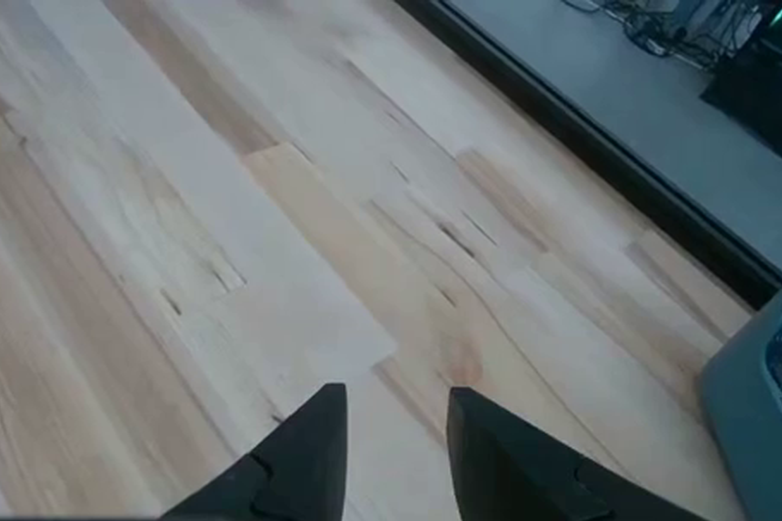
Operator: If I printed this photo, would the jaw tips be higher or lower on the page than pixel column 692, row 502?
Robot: Higher
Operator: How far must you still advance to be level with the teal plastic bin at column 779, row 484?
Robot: 11.2cm
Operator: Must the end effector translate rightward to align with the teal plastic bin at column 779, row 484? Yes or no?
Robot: Yes
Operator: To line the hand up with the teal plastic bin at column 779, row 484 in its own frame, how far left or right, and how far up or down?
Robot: Right: 18.3cm, down: 10.4cm
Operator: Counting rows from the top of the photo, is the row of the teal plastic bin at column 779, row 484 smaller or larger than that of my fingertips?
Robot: Larger
